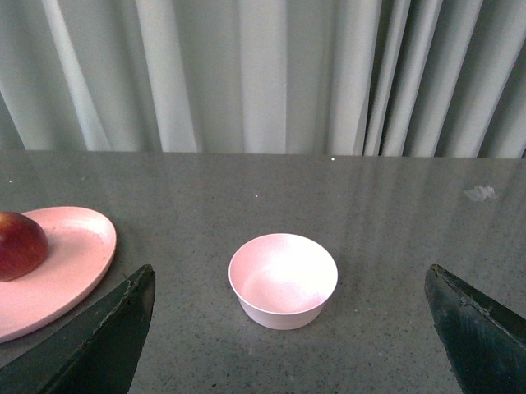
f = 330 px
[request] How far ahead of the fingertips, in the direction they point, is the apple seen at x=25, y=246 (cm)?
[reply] 24.5 cm
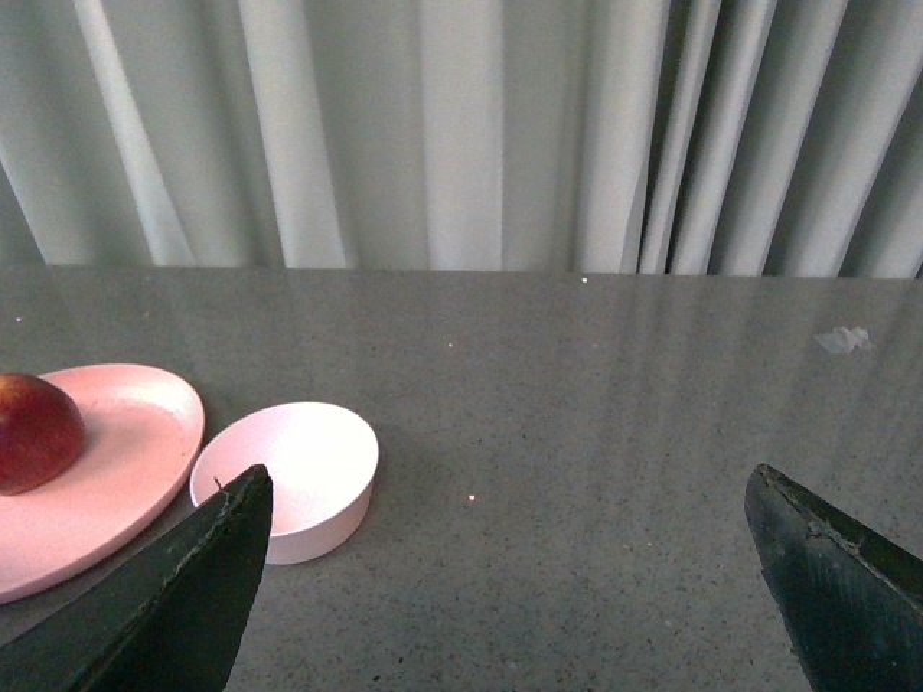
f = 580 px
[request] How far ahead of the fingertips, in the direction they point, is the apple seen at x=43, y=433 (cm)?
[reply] 24.5 cm
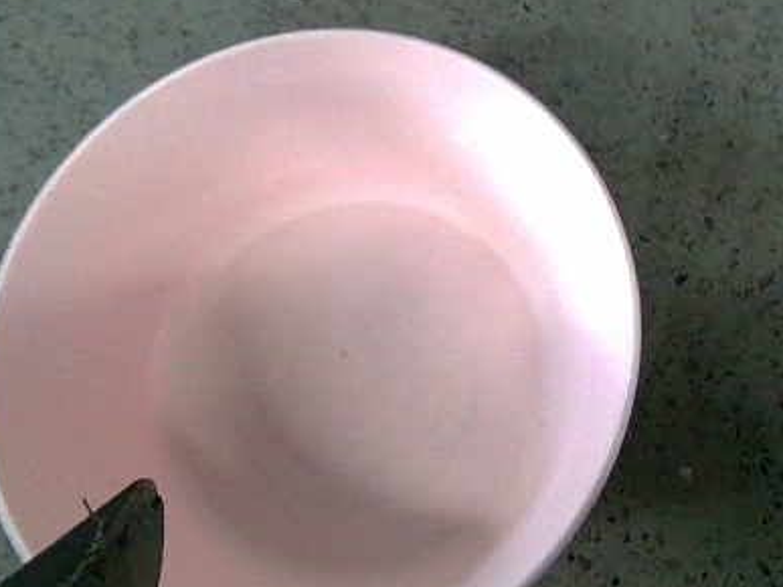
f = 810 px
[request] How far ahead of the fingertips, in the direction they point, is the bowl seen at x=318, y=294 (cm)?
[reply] 9.1 cm
